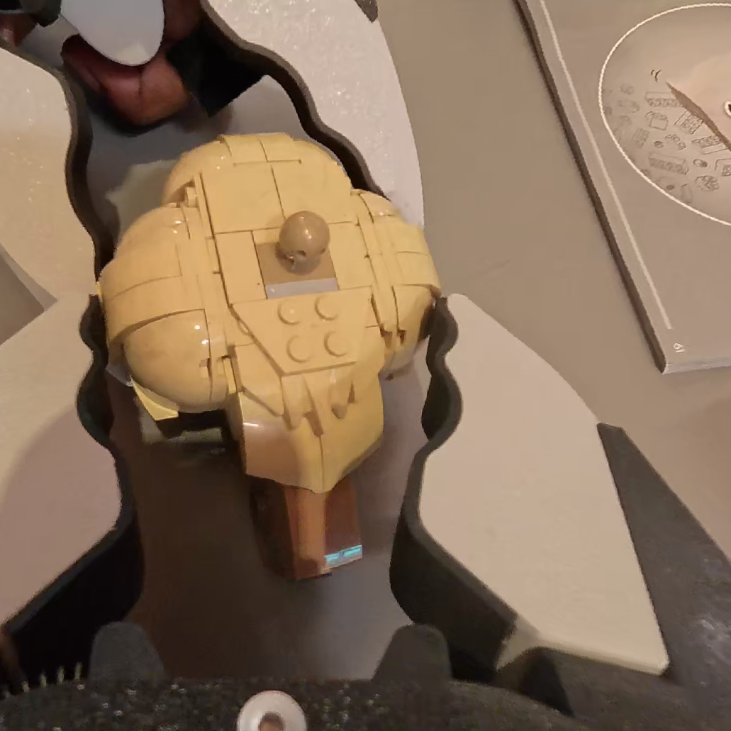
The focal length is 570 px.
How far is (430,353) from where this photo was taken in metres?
0.131

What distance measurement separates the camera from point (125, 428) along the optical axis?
16.7 cm

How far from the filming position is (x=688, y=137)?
22.8cm

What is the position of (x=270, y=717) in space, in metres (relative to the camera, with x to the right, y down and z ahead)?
(-0.009, 0.032, 0.053)

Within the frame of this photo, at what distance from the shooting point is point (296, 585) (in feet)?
0.526

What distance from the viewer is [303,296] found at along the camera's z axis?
118 mm

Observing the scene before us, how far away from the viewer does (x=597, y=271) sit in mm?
207

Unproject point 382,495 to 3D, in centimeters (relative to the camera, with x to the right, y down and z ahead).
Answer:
(0.2, 3.7, 17.2)

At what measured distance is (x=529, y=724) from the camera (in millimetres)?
55

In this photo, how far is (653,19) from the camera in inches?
9.69

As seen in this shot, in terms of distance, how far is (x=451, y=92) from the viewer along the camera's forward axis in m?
0.227
